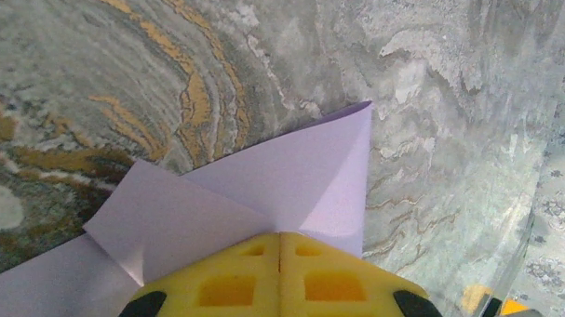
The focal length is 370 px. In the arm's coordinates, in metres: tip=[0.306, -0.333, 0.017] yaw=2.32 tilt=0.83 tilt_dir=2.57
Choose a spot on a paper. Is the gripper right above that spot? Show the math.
Paper: at (301, 180)
Going straight down, the gripper lands at: (269, 249)
Error right in the picture ≈ 0.008 m
Error up in the picture ≈ 0.017 m
Picture right, in the arm's axes = (cos(yaw), sin(yaw)) = (cos(2.32), sin(2.32)) = (-0.681, 0.732)
Picture up, in the arm's axes = (-sin(yaw), cos(yaw)) = (-0.732, -0.681)
Move = error right × picture right + error up × picture up = 0.008 × (-0.681, 0.732) + 0.017 × (-0.732, -0.681) = (-0.018, -0.006) m
Goal = tip + move = (0.306, -0.333) + (-0.018, -0.006) = (0.288, -0.339) m
Distance to move = √((-0.018)² + (-0.006)²) = 0.019 m
Lined up (within 0.02 m)? 0.019 < 0.02, so yes
